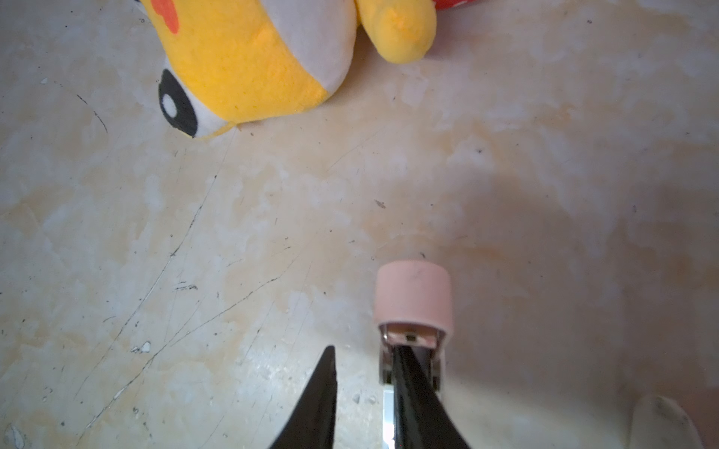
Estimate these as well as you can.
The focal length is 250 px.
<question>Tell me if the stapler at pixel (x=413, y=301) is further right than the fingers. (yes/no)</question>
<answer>yes</answer>
